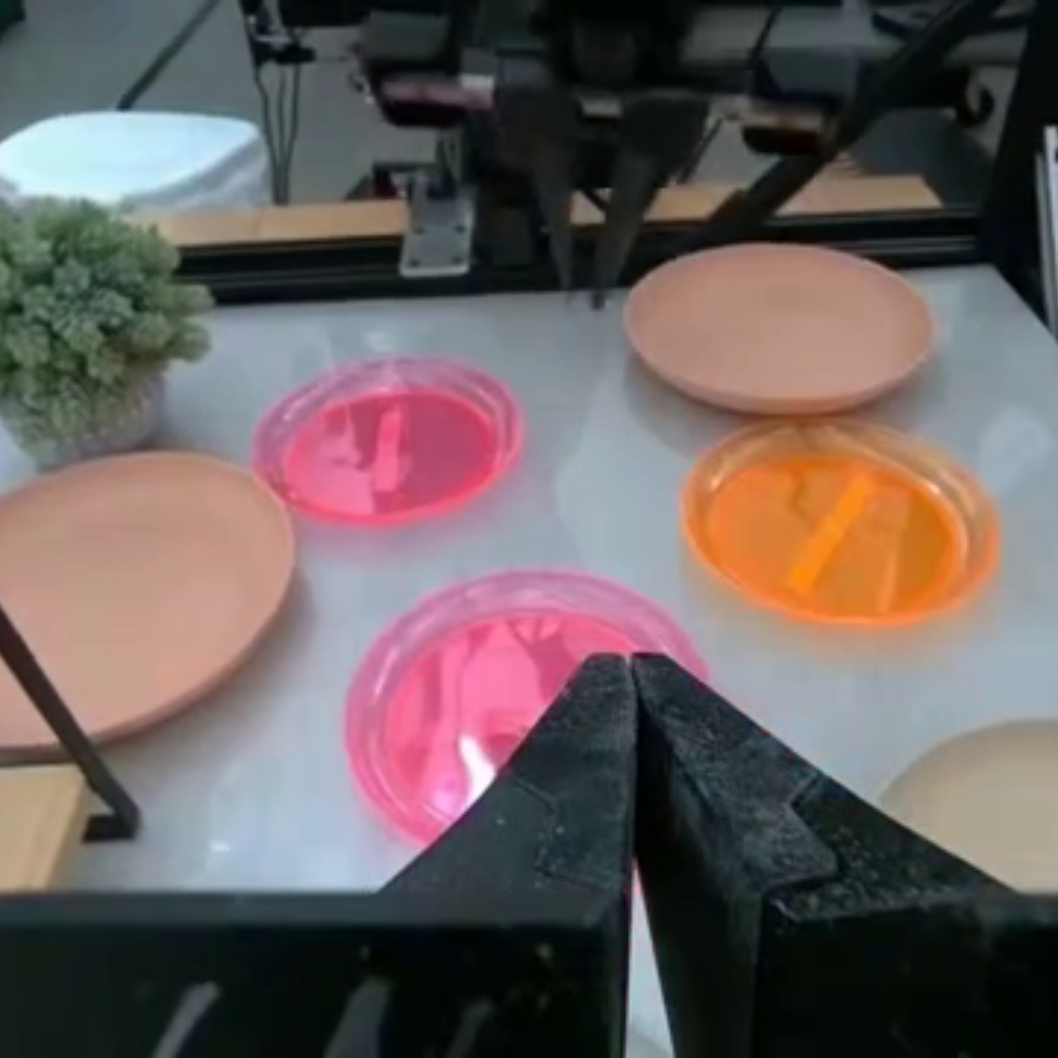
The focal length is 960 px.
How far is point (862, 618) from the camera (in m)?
0.445
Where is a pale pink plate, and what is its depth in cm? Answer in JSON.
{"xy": [780, 327], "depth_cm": 65.3}
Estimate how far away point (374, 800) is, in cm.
39.2
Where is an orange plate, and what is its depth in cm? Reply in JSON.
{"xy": [839, 518], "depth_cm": 50.7}
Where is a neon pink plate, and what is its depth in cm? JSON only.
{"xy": [465, 665], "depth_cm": 44.6}
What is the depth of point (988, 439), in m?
0.555
